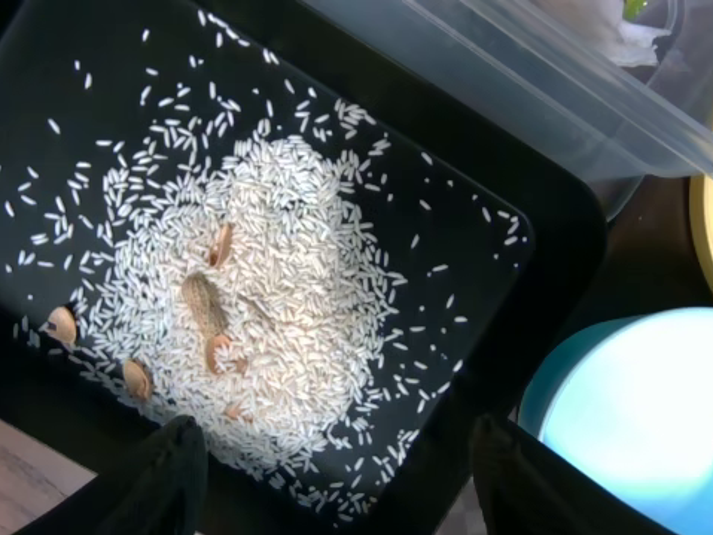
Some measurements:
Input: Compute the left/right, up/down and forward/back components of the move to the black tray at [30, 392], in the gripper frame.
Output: Left: 12.1 centimetres, down: 5.7 centimetres and forward: 8.0 centimetres
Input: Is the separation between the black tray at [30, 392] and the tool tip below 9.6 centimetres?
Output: No
